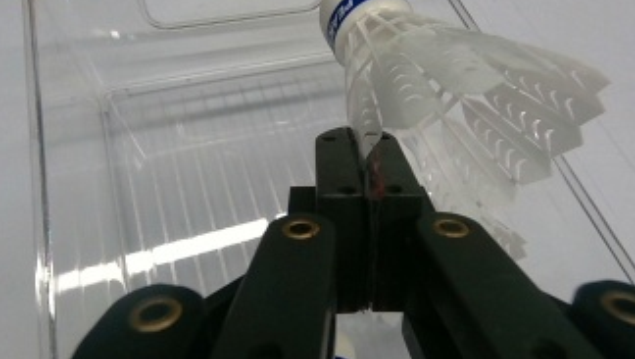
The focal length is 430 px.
the tray located at (69, 191) distance to camera - 19.7 cm
true distance the surface at (404, 187) to the surface at (240, 40) - 19.5 cm
camera depth of the surface at (390, 287) - 8.9 cm
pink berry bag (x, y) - not in view
